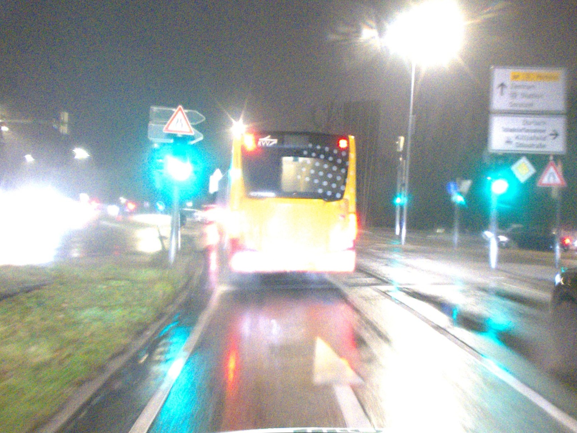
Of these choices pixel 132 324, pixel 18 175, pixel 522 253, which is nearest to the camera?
pixel 18 175

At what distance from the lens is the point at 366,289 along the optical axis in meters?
11.7

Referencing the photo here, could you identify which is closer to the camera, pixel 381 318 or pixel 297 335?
pixel 381 318

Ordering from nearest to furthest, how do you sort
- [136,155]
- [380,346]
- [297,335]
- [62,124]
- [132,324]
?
[380,346] → [132,324] → [297,335] → [136,155] → [62,124]

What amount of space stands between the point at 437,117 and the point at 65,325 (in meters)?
13.6

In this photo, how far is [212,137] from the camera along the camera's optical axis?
53.7 ft

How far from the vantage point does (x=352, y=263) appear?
11.2 metres

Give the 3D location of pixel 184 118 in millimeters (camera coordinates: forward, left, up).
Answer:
(16298, 2876, 2605)

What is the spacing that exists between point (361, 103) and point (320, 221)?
49144 mm

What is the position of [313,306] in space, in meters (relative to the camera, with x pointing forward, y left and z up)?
(10.87, -0.47, -1.59)

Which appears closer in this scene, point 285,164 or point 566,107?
point 285,164

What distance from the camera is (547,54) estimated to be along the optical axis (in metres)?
3.61

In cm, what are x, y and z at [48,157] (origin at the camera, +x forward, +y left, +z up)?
(595, 241, 57)

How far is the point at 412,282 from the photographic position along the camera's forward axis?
12.7 meters

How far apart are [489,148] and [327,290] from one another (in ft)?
28.3

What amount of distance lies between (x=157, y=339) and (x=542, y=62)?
526cm

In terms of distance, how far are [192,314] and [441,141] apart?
11.3 m

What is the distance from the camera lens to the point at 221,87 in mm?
16234

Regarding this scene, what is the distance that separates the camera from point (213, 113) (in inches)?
640

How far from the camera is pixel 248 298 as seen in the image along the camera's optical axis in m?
10.8

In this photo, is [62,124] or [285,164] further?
[62,124]

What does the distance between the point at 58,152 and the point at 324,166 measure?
5.95 meters

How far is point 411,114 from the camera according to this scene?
29.0 meters
